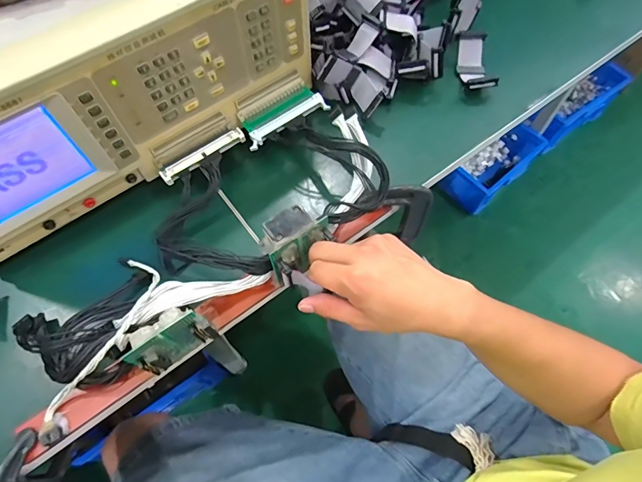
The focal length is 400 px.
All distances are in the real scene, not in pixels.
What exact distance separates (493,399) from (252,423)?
1.096 ft

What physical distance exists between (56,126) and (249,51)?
0.643 feet

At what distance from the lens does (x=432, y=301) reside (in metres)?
0.335

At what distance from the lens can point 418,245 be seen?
122.1 centimetres

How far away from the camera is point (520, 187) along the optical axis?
136.3 centimetres

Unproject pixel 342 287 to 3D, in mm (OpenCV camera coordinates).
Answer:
(18, 38, 331)

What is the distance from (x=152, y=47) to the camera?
34.7 cm

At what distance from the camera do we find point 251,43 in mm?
413

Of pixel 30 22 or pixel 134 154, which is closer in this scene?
pixel 30 22

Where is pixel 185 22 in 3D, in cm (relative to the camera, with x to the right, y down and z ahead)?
(-11.7, -18.9, 34.5)

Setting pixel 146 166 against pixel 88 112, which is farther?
pixel 146 166

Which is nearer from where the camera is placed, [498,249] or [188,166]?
[188,166]

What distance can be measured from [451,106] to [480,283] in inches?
33.21

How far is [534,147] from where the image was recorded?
1.332 meters

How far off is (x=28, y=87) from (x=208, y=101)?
0.537 ft

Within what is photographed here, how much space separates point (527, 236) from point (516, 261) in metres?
0.096

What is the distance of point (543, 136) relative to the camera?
1.292m

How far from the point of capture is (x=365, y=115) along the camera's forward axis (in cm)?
51.2

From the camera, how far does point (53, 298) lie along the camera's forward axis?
42.3cm

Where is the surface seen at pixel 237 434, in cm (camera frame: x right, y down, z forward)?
(-11.3, 26.2, 55.2)

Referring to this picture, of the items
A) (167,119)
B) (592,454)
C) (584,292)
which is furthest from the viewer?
(584,292)

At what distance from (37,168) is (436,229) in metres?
1.097

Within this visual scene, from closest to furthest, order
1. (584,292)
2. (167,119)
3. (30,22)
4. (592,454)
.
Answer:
1. (30,22)
2. (167,119)
3. (592,454)
4. (584,292)
